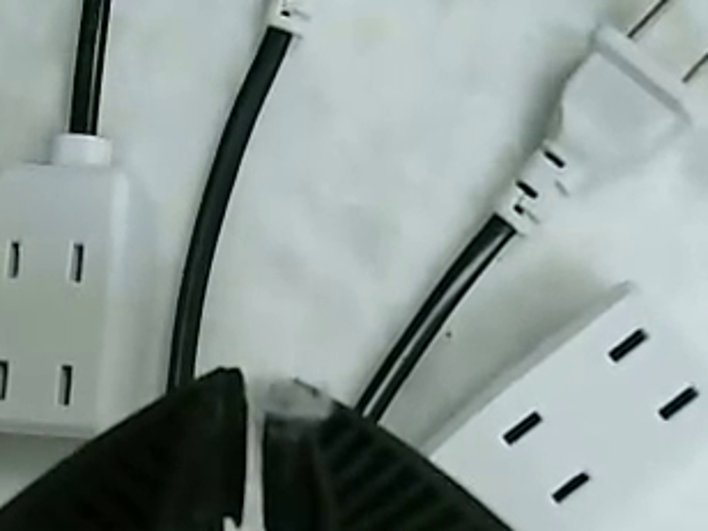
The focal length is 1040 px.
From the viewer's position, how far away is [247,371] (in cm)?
19.6

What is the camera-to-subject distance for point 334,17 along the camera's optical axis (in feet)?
0.670

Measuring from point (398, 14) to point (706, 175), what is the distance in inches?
2.53

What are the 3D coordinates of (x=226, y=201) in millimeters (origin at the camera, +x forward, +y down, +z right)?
(198, -12, -24)

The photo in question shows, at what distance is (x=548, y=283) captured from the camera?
0.631 ft

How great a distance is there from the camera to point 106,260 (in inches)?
7.09

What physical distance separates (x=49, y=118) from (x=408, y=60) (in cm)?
7.2

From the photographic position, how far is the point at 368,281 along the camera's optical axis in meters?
0.195

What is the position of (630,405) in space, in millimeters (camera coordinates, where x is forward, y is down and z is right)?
(170, 22, 44)

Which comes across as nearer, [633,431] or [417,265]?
[633,431]

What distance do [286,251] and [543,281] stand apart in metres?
0.048

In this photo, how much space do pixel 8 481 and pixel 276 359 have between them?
0.057 metres

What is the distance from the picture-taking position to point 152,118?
0.204 meters

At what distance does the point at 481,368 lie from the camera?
0.191 meters

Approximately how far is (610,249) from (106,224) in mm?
90

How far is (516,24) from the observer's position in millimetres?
200

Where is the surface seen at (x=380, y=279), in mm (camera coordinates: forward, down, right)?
(195, 3, 5)

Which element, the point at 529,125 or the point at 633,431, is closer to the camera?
the point at 633,431

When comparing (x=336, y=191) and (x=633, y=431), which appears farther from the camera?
(x=336, y=191)

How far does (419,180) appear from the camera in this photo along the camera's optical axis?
197mm
